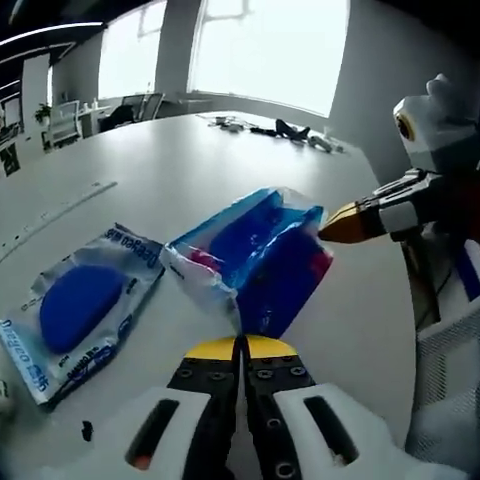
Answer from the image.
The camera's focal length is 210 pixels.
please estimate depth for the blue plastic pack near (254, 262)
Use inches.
Roughly 5.8 inches.

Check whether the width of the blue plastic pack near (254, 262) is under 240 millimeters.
Yes.

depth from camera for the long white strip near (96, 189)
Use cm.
Roughly 34.3 centimeters.

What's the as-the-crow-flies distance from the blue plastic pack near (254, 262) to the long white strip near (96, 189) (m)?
Roughly 0.369 meters.

